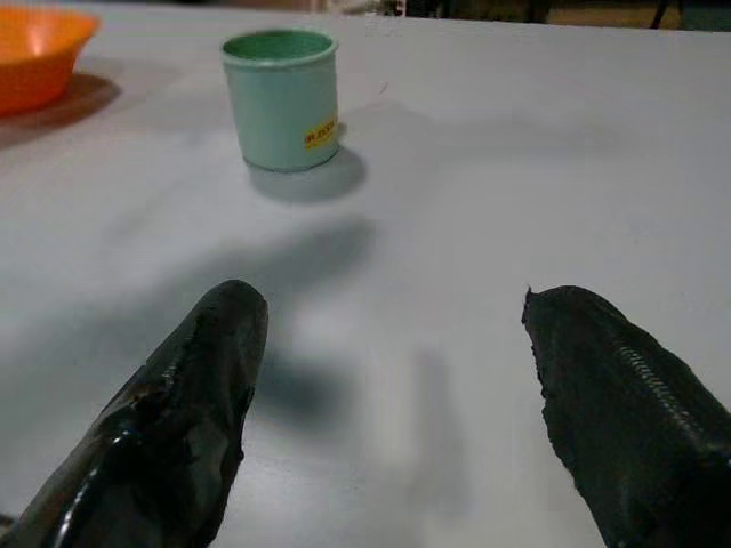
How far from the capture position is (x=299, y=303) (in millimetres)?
237

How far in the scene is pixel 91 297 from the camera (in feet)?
0.81

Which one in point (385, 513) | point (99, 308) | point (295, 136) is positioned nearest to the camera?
point (385, 513)

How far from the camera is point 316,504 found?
0.17 metres

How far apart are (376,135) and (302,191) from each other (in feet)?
0.29

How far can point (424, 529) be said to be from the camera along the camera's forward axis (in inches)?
6.31

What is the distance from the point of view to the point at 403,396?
0.20 meters

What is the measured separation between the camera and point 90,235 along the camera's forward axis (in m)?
0.28

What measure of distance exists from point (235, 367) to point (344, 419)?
11.9 centimetres

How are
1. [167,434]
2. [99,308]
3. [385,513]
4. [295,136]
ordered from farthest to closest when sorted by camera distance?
[295,136] → [99,308] → [385,513] → [167,434]

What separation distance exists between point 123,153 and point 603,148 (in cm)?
36.0

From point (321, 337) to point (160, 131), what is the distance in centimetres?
25.2

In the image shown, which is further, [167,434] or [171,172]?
[171,172]

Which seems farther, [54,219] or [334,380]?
[54,219]

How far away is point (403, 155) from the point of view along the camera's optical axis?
0.34 metres

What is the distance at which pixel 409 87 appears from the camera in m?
0.42

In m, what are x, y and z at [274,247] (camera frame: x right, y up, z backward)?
(-0.050, 0.013, -0.269)

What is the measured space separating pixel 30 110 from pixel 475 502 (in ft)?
1.58

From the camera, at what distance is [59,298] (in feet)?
0.80

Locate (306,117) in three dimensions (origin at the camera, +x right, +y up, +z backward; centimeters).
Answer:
(-3.8, 10.5, -31.8)

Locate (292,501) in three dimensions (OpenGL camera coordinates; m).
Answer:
(-0.025, -0.084, -0.168)

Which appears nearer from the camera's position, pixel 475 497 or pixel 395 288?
pixel 475 497

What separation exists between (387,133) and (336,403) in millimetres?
233
